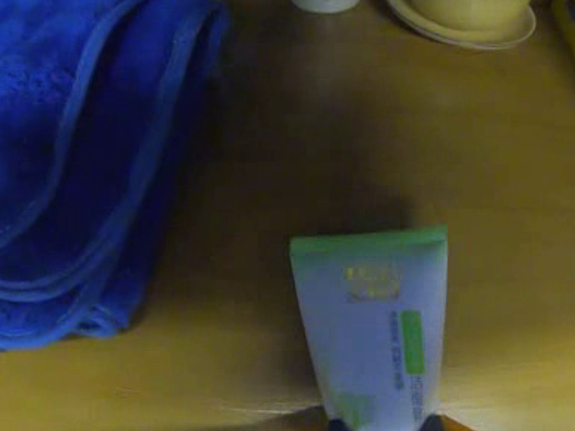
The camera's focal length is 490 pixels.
Operator: Which one's nearer, the spot at [531, 234] or the spot at [101, 34]? Answer in a sentence.
Robot: The spot at [101, 34] is nearer the lens.
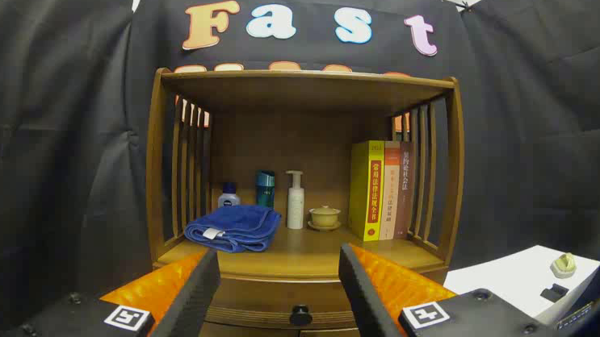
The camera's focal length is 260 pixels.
Operator: Which one's nearer, the spot at [346, 28] or the spot at [122, 112]? Answer in a sentence.
Robot: The spot at [122, 112] is nearer the lens.
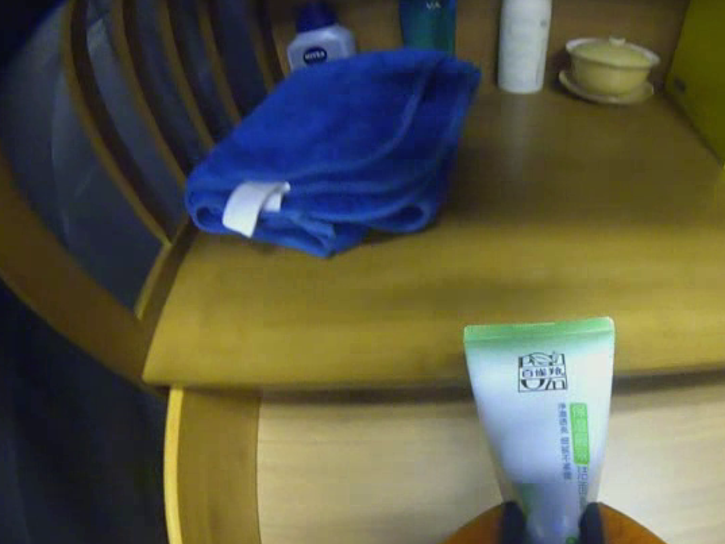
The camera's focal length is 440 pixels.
Operator: Which one's nearer, the spot at [650, 312] or the spot at [617, 23]? Answer in a sentence.
Robot: The spot at [650, 312] is nearer the lens.
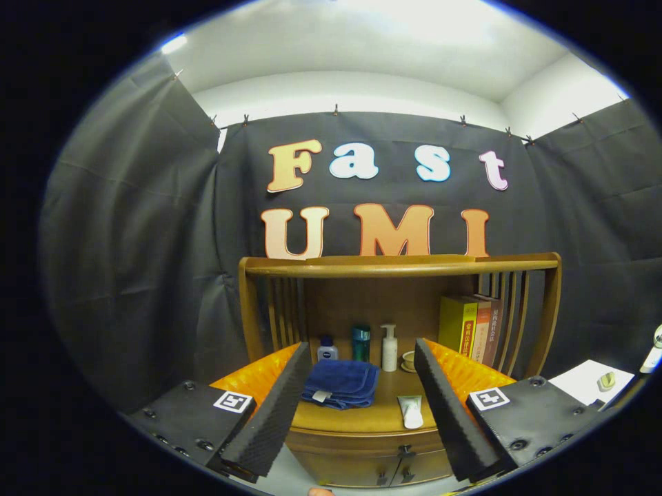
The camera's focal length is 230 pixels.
Operator: Which one's nearer, the spot at [218, 317] or the spot at [523, 208]? Answer in a sentence.
Robot: The spot at [218, 317] is nearer the lens.
